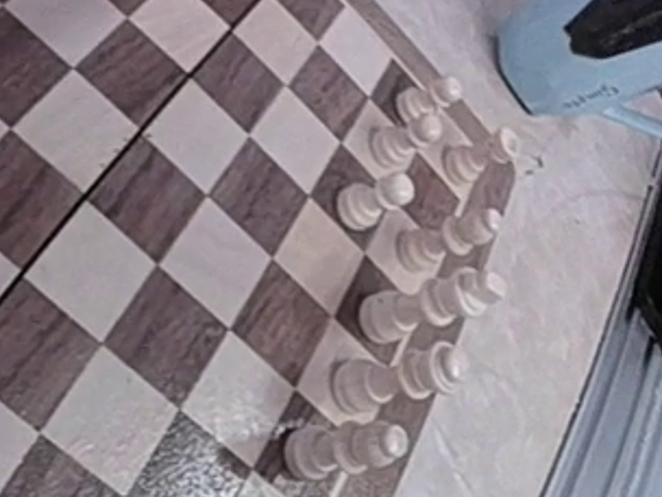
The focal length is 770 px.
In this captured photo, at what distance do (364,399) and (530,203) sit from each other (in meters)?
0.207

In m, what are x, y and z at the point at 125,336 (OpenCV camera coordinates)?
(-0.057, 0.024, 0.206)

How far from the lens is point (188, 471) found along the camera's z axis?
0.208 metres

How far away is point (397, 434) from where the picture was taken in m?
0.207

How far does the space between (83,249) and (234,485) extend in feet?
0.265

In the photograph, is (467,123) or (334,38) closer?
(334,38)

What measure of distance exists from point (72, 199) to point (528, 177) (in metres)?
0.279

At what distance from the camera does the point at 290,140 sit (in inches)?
10.63

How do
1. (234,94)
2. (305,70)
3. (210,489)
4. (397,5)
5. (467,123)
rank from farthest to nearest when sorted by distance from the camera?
1. (397,5)
2. (467,123)
3. (305,70)
4. (234,94)
5. (210,489)

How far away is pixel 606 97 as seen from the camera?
40.1 centimetres

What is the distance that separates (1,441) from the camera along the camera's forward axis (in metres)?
0.175

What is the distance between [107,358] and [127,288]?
0.021 m

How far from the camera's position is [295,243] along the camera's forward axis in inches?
10.14

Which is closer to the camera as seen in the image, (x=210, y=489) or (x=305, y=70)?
(x=210, y=489)

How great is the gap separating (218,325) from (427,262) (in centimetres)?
9.3

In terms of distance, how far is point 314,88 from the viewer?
11.27 inches

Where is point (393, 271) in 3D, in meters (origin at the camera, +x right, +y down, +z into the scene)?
(0.023, 0.008, 0.286)

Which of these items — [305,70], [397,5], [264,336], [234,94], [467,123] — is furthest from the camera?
[397,5]

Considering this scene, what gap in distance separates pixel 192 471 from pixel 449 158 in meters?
0.178

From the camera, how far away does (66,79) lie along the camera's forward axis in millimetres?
218

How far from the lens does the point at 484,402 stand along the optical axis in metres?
0.340

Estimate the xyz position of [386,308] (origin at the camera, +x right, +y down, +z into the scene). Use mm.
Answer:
(19, 20, 261)
